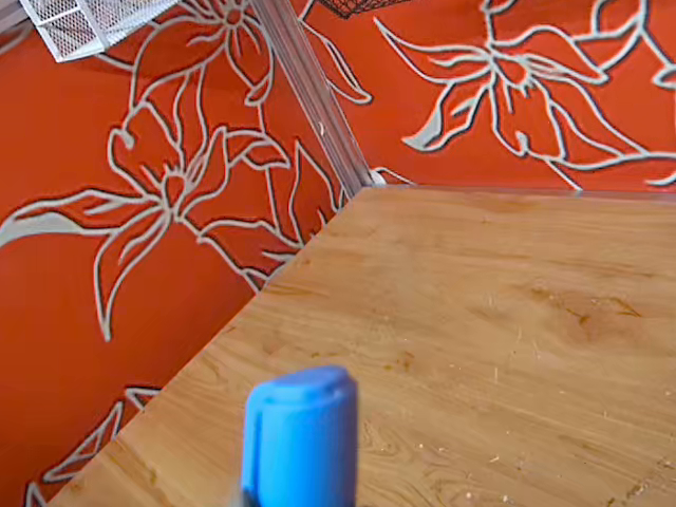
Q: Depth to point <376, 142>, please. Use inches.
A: 38.6
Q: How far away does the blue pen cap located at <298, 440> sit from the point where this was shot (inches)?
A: 3.6
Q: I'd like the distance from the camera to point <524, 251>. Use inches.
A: 28.3
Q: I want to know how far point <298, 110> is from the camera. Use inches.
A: 39.0
